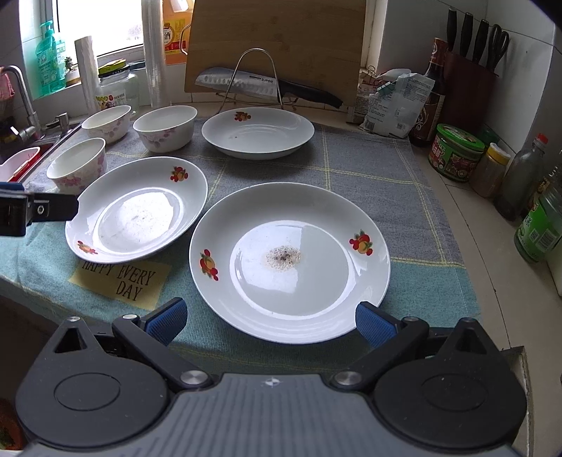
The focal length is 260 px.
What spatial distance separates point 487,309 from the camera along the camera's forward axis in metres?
0.216

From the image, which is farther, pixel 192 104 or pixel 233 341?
pixel 192 104

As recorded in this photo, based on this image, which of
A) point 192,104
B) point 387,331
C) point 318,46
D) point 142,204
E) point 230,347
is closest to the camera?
point 387,331

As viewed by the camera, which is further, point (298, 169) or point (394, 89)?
point (394, 89)

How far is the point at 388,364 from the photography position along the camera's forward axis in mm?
61

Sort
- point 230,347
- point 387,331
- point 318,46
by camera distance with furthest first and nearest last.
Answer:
1. point 318,46
2. point 230,347
3. point 387,331

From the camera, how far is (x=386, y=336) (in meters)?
0.096

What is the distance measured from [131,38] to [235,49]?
452 millimetres

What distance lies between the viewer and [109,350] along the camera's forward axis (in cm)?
7.5

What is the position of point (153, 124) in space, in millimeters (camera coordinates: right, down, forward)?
(-212, -209, 400)

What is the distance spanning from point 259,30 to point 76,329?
550 mm

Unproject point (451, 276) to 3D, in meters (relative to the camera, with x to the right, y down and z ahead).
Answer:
(0.203, 0.038, 0.244)

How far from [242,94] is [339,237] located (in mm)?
379

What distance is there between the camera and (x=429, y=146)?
47.1 cm

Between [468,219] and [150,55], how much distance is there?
679 mm

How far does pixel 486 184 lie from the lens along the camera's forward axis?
350 millimetres

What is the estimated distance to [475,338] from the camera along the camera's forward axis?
0.065m

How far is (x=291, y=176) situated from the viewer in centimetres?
35.1

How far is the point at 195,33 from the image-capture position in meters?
0.399

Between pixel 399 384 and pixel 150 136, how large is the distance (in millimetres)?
411

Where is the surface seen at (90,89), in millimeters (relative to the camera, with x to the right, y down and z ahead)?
(-469, -395, 467)

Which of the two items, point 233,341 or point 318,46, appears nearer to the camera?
point 233,341

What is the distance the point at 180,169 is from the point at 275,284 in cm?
19.6
